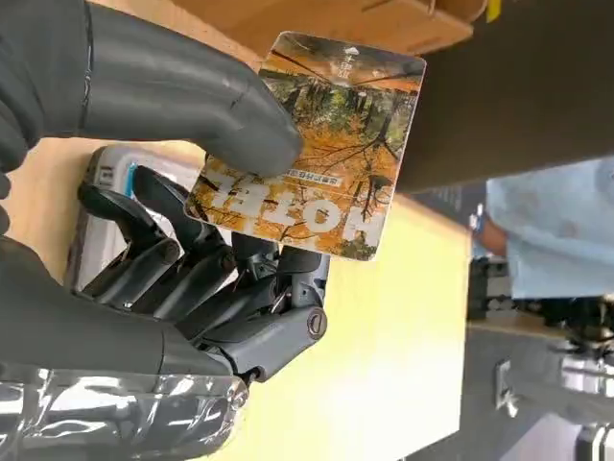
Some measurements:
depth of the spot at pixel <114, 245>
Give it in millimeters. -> 203 mm.
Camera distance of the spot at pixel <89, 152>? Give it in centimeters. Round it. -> The spot at pixel <89, 152> sits about 23 cm away.
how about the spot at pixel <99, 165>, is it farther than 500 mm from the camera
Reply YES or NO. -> NO
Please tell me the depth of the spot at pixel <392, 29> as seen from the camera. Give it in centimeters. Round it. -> The spot at pixel <392, 29> sits about 25 cm away.
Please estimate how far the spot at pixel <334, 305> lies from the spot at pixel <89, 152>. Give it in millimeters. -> Straight line: 229 mm.
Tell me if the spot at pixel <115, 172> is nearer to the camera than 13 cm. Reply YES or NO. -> NO
